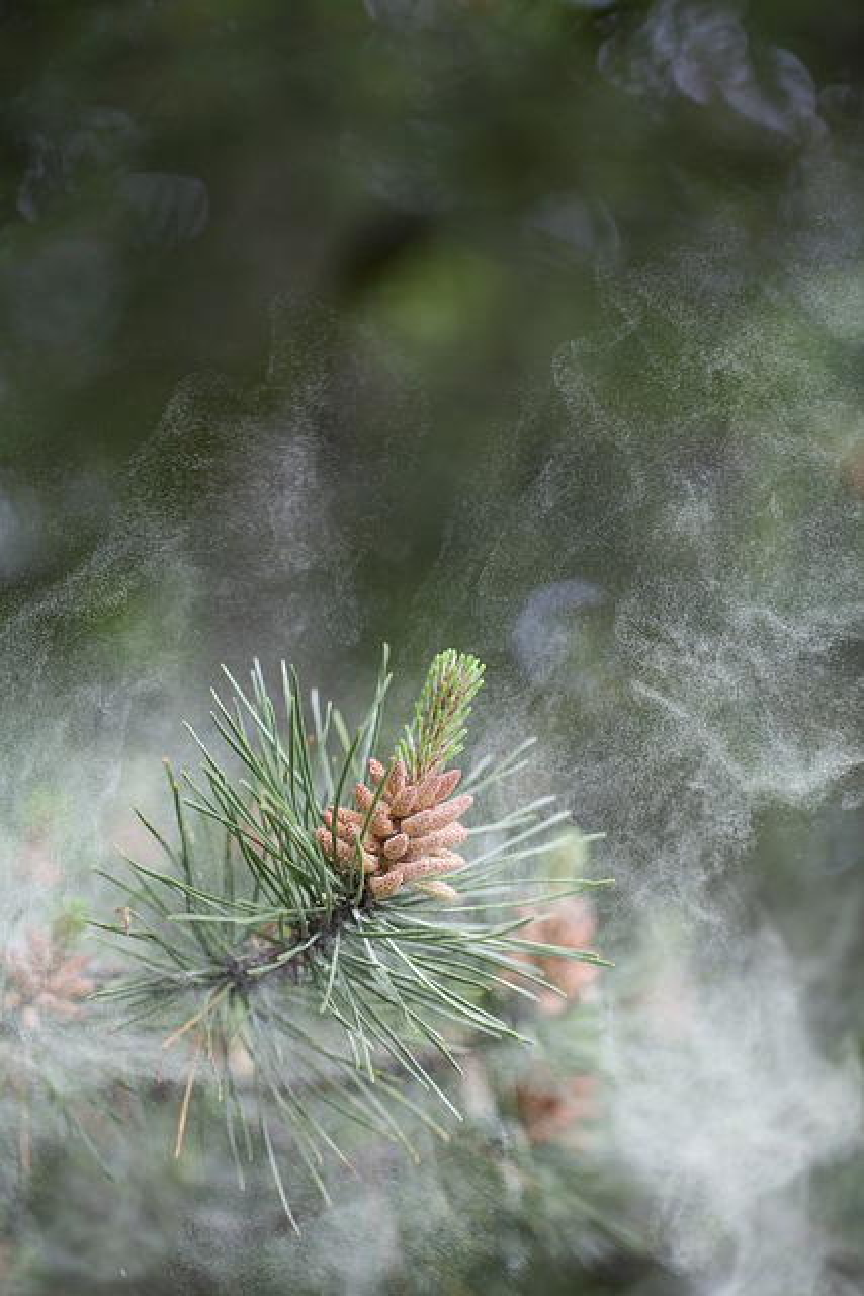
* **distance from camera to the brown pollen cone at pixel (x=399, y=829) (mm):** 458
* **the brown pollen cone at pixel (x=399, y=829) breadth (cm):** 3.4
